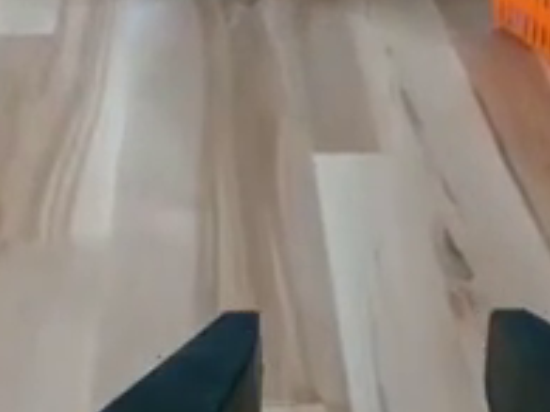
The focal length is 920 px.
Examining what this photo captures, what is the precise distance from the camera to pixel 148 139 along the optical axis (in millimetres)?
427

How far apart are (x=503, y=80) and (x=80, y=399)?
0.282 metres

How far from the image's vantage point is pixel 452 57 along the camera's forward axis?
0.494 meters

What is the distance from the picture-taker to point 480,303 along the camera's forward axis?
1.141ft

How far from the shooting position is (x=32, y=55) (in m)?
0.484

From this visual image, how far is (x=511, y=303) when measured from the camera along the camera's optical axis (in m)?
0.348

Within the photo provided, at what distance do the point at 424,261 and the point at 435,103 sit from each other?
4.71 inches

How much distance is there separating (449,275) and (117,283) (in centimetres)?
13.0

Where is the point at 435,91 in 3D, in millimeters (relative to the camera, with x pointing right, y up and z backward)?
(82, 58, -465)

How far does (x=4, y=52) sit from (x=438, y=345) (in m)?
0.287

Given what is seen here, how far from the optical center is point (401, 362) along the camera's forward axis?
324 mm

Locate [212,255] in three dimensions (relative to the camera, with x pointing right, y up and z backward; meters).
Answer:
(-0.024, -0.020, -0.366)

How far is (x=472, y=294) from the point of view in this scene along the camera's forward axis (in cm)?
35.2

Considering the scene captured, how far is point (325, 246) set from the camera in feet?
1.217

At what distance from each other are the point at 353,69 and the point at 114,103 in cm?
12.6

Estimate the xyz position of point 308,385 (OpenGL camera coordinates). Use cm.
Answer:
(1.2, -6.1, -31.5)

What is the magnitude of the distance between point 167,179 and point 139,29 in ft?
0.449

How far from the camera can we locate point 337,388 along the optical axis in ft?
1.030
